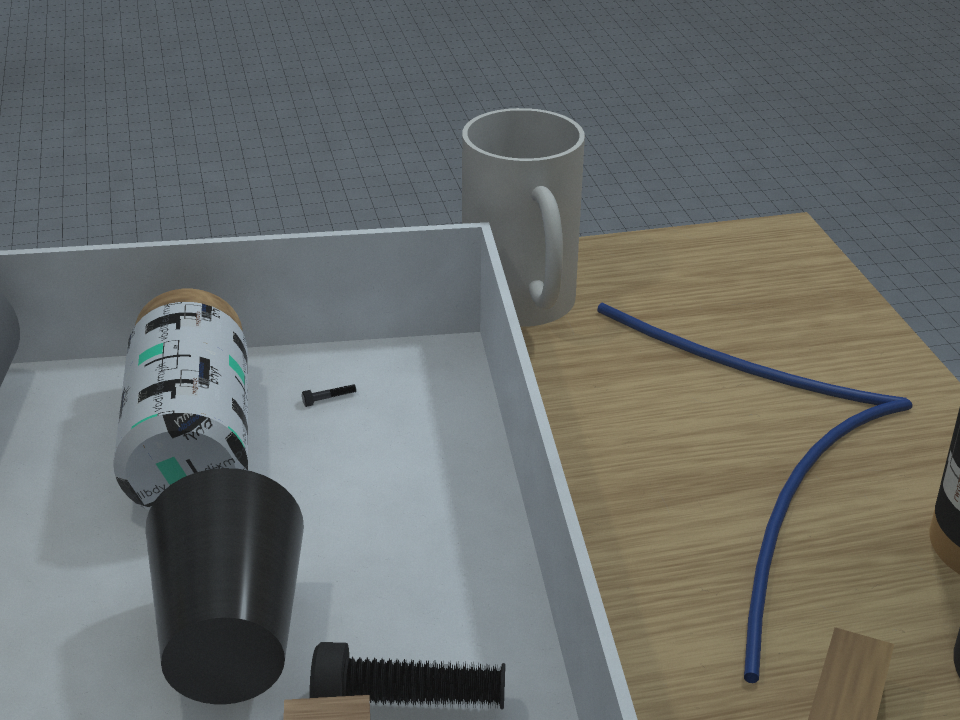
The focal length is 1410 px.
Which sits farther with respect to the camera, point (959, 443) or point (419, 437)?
point (419, 437)

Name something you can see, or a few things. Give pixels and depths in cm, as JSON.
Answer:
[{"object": "bolt", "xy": [325, 394], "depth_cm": 78.9}, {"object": "mug", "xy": [528, 203], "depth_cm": 81.6}]

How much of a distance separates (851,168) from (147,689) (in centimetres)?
207.3

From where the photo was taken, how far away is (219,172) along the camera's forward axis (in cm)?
243.1

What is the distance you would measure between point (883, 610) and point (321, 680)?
268mm

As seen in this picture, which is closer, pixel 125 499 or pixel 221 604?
pixel 221 604

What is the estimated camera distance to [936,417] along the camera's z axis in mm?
791

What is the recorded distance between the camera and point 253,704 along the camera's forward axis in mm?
608

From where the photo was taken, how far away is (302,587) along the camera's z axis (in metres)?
0.668

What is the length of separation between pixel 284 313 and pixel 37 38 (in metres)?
2.340

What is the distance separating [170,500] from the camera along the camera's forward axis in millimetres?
623

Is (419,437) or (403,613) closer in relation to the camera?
(403,613)

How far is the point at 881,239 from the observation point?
2.259 metres

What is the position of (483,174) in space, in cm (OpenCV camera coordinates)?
(0.2, -10.7, 81.5)

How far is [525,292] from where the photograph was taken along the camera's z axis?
2.788 feet

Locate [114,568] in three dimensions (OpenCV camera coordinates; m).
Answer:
(-0.175, 0.100, 0.678)

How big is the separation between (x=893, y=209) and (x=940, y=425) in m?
1.643

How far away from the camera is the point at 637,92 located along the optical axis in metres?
2.731
